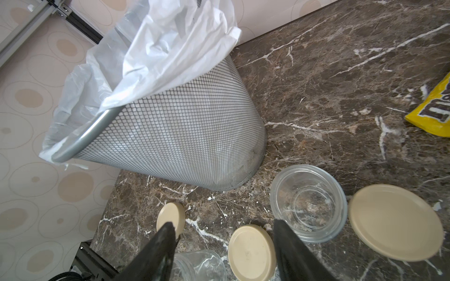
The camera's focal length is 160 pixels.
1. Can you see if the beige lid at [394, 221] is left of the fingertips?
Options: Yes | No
No
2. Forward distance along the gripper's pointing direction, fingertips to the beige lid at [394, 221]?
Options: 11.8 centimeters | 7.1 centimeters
7.1 centimeters
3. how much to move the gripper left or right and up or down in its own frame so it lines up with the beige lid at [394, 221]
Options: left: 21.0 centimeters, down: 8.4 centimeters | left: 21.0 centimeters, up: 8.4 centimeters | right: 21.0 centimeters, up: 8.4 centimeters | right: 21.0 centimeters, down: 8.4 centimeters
right: 21.0 centimeters, down: 8.4 centimeters
